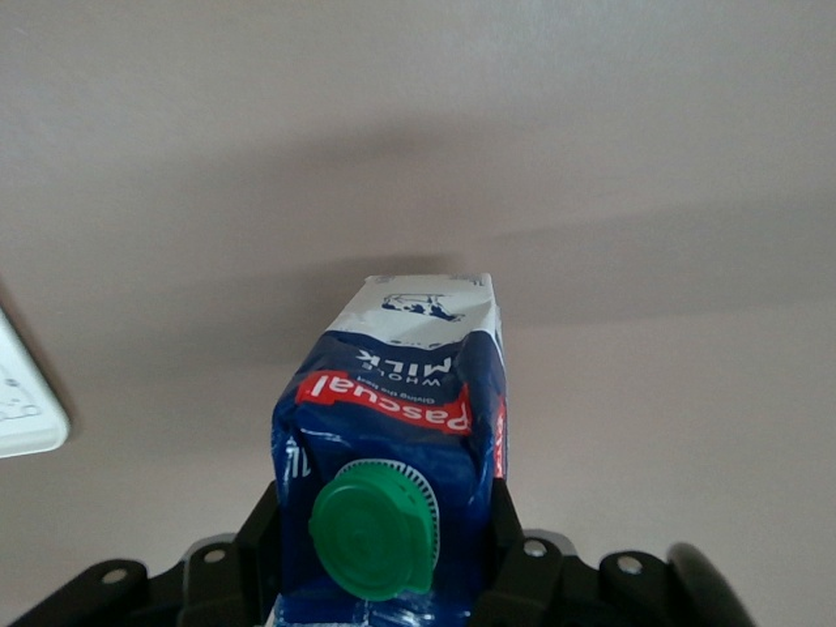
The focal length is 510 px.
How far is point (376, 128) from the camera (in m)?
0.358
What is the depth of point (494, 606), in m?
0.087
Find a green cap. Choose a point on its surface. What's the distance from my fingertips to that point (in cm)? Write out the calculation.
Where the fingertips would meet: at (387, 499), depth ≈ 16.4 cm
Green cap: at (372, 529), depth ≈ 11.8 cm
Forward = object depth − fingertip depth = 11.8 − 16.4 = -4.6 cm
Right of the fingertips ≈ -0.1 cm
Down from the fingertips ≈ -1.0 cm
Straight-line distance = √(forward² + right² + down²) = √((-4.6)² + (-0.1)² + (-1.0)²) = 4.7 cm
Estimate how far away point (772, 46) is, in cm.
31.6
